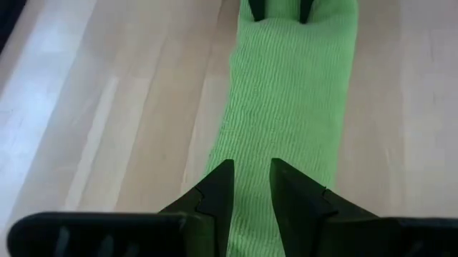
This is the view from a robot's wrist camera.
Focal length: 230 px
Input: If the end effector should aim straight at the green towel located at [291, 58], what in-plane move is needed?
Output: right by 3 cm; up by 5 cm
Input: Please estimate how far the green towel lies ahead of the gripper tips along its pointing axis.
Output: approximately 7 cm
